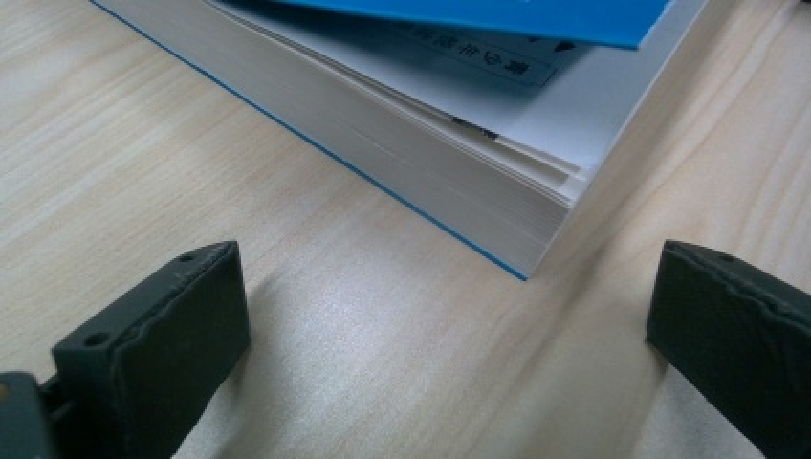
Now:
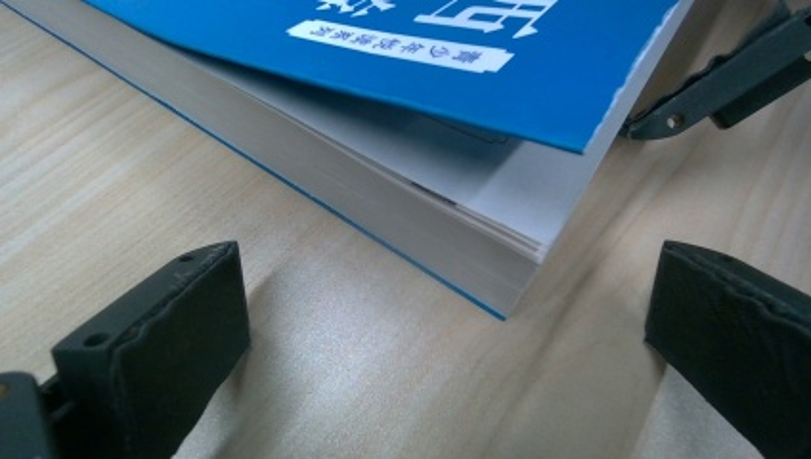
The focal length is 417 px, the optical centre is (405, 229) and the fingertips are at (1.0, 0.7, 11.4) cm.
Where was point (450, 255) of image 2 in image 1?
[476, 214]
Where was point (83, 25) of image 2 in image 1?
out of view
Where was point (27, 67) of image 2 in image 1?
[75, 36]
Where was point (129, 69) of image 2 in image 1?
[172, 38]
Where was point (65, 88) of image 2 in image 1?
[111, 56]
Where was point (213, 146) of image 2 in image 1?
[249, 112]
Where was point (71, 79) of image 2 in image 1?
[116, 47]
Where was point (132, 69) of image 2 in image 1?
[177, 38]
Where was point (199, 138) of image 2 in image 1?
[236, 105]
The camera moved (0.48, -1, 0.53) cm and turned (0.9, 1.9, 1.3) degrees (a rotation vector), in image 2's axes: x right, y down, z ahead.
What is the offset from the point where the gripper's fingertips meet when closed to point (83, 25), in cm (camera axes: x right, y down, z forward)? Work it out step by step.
Match in image 1: out of view, so can't triangulate
Depth ≈ 12.5 cm
Right of the camera ≈ -9.8 cm
Down from the camera ≈ -6.2 cm
From the fingertips = (right, down, depth) − fingertips = (-9.8, -6.2, 12.5) − (1.0, 0.7, 11.4) = (-10.8, -6.9, 1.1) cm
Between the fingers? no
